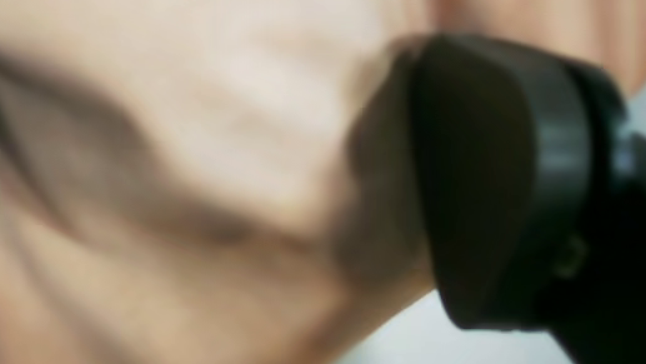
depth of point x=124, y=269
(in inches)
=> Roughly 3.8 in
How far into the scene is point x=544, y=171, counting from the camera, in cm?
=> Roughly 7.3 cm
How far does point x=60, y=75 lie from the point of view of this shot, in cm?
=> Roughly 8.8 cm
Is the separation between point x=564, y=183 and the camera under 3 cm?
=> No
